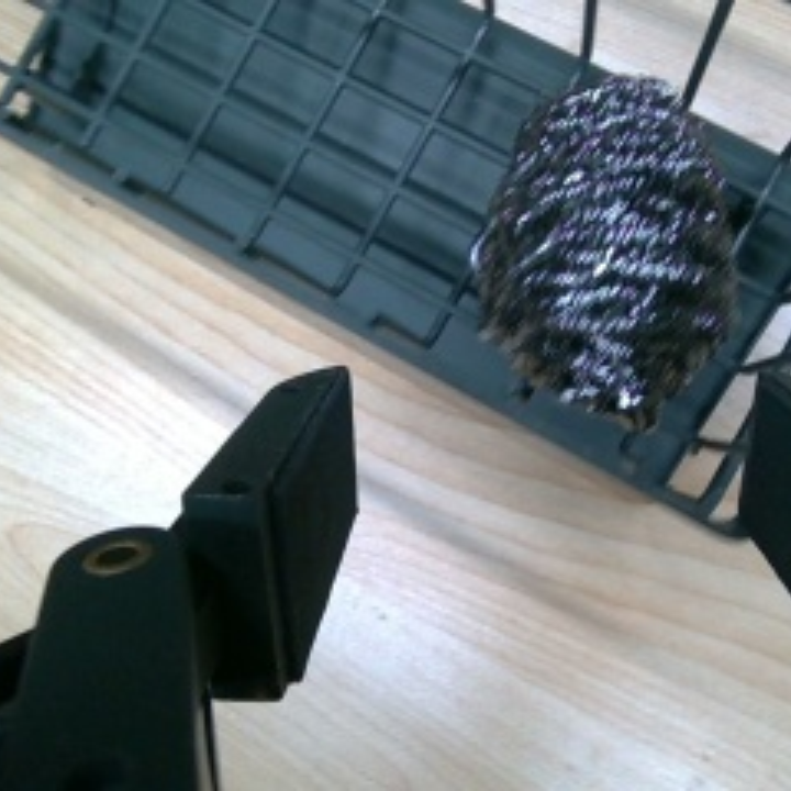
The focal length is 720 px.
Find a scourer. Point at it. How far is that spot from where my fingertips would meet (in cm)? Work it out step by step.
Where the fingertips would meet: pixel (546, 436), depth ≈ 11.2 cm
Scourer: pixel (601, 255), depth ≈ 12.6 cm
Forward = object depth - fingertip depth = 12.6 - 11.2 = 1.4 cm
Right of the fingertips ≈ 1.1 cm
Down from the fingertips ≈ -3.1 cm
Straight-line distance = √(forward² + right² + down²) = √(1.4² + 1.1² + (-3.1)²) = 3.6 cm
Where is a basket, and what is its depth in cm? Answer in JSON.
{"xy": [294, 126], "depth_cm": 20.4}
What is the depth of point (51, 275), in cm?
23.9
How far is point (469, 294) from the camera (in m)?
0.20
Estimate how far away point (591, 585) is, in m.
0.22
